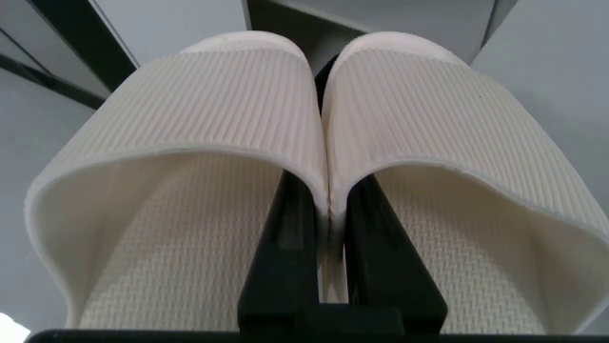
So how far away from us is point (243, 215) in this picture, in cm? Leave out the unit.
20.8
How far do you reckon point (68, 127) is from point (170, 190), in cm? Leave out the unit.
109.6
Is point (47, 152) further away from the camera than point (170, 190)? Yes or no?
Yes.
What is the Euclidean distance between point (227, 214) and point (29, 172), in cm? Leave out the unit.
113.0
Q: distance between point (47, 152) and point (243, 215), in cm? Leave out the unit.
114.5
